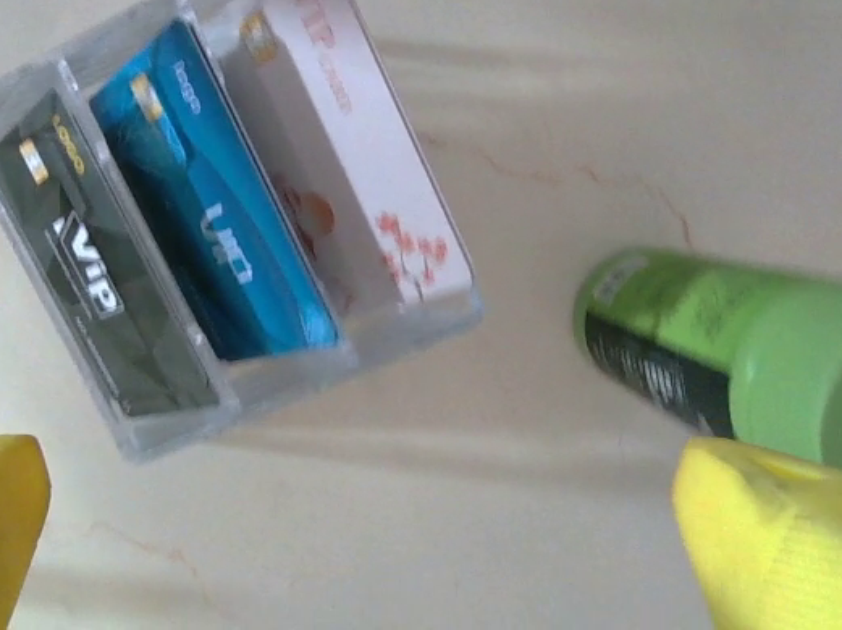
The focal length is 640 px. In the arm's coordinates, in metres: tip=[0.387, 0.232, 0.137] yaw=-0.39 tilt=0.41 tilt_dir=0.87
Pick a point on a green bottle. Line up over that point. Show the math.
Green bottle: pixel (755, 354)
Spot straight below the gripper: (324, 354)
Error right in the picture ≈ 0.095 m
Error up in the picture ≈ 0.006 m
Picture right, in the arm's axes = (cos(yaw), sin(yaw)) = (cos(-0.39), sin(-0.39)) = (0.925, -0.380)
Picture up, in the arm's axes = (-sin(yaw), cos(yaw)) = (0.380, 0.925)
Move = error right × picture right + error up × picture up = 0.095 × (0.925, -0.380) + 0.006 × (0.380, 0.925) = (0.090, -0.031) m
Goal = tip + move = (0.387, 0.232) + (0.090, -0.031) = (0.477, 0.201) m
Distance to move = √(0.090² + (-0.031)²) = 0.095 m
Lined up already (within 0.02 m)? 0.095 ≥ 0.02, so no
